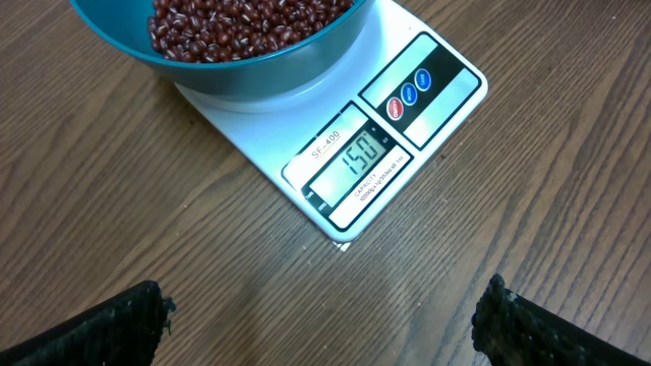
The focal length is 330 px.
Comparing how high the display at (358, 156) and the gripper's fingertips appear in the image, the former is higher.
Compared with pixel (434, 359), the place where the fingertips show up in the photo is higher.
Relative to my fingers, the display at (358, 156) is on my right.
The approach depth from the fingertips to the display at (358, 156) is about 13 centimeters.
